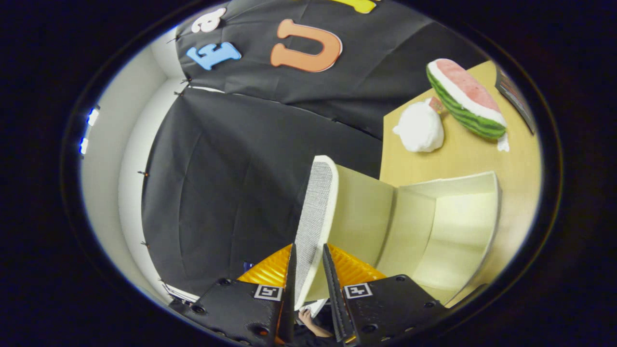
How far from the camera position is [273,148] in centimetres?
87.1

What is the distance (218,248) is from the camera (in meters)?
0.738

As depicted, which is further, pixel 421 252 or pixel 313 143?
pixel 313 143

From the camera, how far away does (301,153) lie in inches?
35.95

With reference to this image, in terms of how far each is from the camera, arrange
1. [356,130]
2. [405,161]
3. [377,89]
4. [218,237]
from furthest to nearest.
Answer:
1. [356,130]
2. [218,237]
3. [377,89]
4. [405,161]

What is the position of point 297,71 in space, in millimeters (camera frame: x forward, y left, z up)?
(590, 75, 590)

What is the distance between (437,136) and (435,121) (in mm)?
46

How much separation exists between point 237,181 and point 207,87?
0.852 m

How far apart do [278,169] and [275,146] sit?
15.6 centimetres

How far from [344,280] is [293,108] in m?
0.988

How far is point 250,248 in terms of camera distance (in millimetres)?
806

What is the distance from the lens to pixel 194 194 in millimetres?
716

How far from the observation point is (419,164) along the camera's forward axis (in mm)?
414

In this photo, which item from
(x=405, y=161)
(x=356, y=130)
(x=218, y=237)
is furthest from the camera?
(x=356, y=130)

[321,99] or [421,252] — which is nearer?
[421,252]

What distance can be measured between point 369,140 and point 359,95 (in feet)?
1.288

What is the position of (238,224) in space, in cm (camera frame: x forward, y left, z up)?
(79.7, 43.8, -32.7)

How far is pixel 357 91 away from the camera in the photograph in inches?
25.11

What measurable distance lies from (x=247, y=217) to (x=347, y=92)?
3.127 ft

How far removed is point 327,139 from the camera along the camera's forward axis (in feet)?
3.051

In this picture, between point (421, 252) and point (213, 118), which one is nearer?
point (421, 252)

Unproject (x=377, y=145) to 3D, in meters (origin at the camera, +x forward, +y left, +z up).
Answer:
(0.984, -0.444, 0.240)

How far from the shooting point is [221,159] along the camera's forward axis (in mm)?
782
